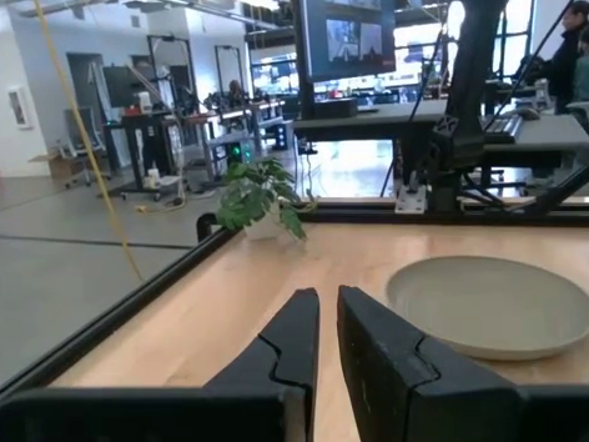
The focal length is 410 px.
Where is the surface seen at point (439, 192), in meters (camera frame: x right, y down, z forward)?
(0.252, -0.049, 0.707)

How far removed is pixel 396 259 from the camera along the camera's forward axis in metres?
0.587

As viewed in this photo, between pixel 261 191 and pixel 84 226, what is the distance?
339.3 cm

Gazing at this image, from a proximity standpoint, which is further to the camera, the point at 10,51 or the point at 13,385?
the point at 10,51

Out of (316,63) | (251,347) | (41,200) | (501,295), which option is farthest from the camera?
(41,200)

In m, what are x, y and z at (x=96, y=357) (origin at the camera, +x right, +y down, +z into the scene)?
(-0.212, 0.146, 0.423)

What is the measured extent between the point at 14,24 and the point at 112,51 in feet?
3.868

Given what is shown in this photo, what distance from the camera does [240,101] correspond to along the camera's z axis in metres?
4.589

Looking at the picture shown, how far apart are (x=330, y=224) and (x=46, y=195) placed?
188.07 inches

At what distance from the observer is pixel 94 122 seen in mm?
4871

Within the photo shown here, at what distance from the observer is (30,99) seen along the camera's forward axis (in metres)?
4.955

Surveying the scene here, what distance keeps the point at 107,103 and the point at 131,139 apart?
0.751 m

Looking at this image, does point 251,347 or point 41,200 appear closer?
point 251,347

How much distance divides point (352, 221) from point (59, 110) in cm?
564.4

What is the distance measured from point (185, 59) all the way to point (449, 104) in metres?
4.811

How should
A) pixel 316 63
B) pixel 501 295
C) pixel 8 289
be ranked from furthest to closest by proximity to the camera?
pixel 8 289 > pixel 316 63 > pixel 501 295

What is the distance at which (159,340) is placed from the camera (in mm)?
446

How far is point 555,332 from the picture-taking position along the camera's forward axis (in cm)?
38.4

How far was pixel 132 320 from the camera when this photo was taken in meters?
0.490

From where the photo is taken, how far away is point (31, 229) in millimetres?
3580

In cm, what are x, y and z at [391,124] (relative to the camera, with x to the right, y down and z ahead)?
(27.2, -27.3, 114.8)

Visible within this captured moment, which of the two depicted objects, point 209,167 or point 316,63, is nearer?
point 316,63

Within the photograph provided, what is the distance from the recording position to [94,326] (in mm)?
451
